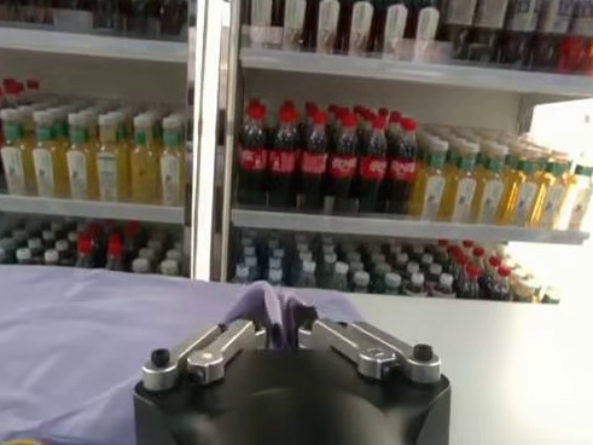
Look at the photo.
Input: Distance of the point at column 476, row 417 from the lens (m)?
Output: roughly 0.280 m
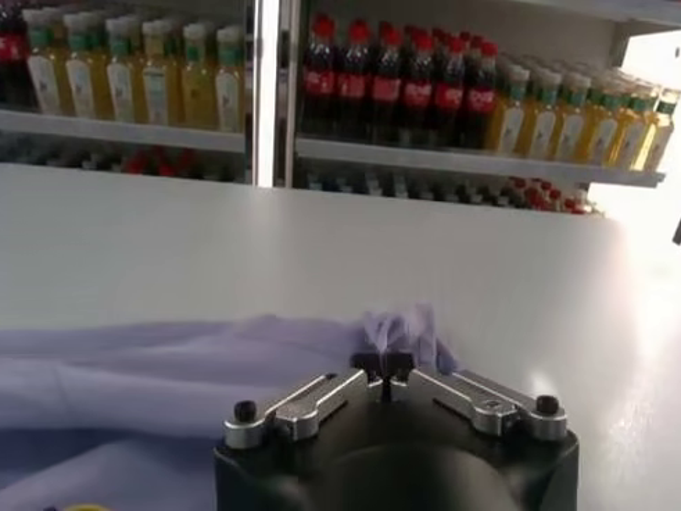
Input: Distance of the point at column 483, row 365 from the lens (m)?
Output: roughly 0.273 m
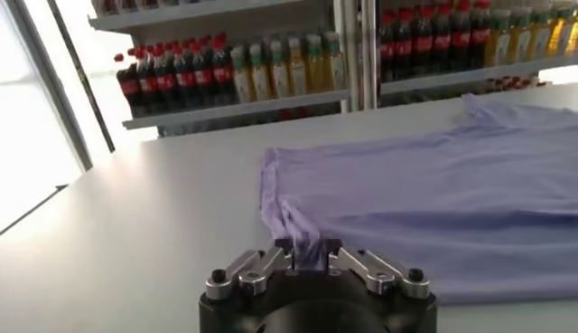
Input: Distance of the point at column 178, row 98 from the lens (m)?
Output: roughly 1.136 m
